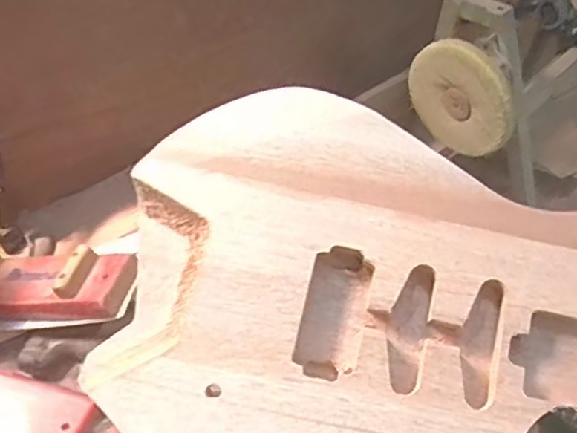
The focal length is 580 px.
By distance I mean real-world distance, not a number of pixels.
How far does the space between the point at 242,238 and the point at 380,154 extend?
10.9cm

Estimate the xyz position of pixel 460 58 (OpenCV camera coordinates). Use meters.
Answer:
(0.341, -0.315, 1.116)

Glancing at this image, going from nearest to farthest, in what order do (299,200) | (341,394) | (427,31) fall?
1. (341,394)
2. (299,200)
3. (427,31)

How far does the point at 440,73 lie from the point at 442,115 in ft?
0.38

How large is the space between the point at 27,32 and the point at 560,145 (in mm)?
1747

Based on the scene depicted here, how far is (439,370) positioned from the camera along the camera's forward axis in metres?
0.35

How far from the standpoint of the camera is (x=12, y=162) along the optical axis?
102.8cm

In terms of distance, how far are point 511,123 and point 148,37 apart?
67.7cm

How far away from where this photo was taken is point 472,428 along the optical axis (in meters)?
0.34

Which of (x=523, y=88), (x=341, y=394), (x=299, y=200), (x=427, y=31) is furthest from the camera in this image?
(x=427, y=31)

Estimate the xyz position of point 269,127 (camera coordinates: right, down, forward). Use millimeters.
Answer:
(-11, -61, 410)

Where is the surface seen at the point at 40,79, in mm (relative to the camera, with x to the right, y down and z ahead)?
(-372, -213, 996)

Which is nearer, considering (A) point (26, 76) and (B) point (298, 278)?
(B) point (298, 278)

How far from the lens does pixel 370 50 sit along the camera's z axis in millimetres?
1443

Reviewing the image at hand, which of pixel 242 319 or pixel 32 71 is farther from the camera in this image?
pixel 32 71

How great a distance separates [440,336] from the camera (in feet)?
1.24

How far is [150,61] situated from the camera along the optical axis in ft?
3.47

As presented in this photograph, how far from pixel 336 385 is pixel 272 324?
0.05 metres

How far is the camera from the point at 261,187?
39.6cm

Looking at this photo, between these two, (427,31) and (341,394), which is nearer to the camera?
(341,394)

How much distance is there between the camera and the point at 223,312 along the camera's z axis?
37.4 centimetres

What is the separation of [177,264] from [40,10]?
2.314ft

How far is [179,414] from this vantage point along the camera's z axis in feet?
1.18
